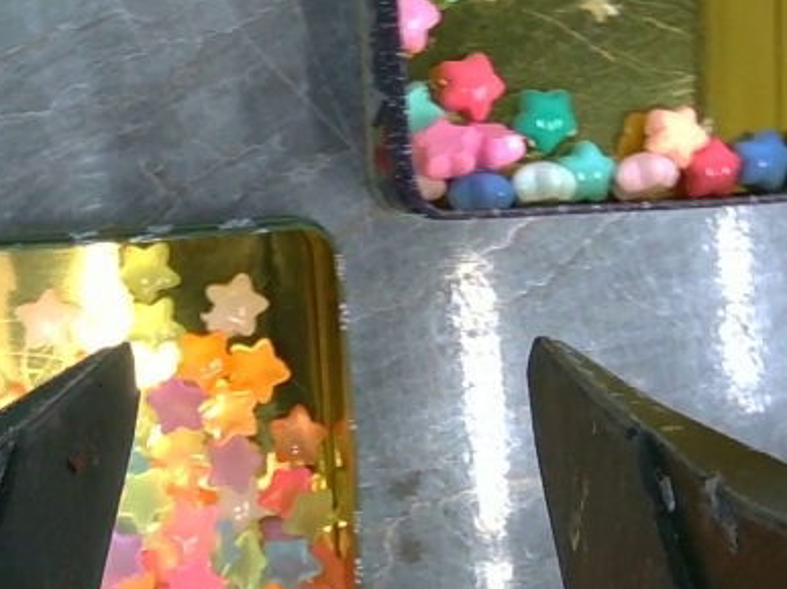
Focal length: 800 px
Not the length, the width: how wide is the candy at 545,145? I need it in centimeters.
Around 2.3 centimeters
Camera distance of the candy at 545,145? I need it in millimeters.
Around 295 millimeters
